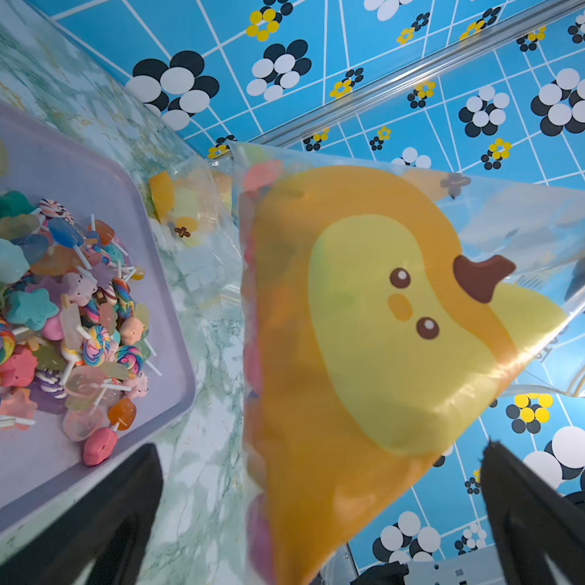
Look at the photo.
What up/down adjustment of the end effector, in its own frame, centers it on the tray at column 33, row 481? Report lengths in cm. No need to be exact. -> 11 cm down
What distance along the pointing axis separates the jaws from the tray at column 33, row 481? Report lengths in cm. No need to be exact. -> about 6 cm
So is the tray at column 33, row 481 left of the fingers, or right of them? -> left
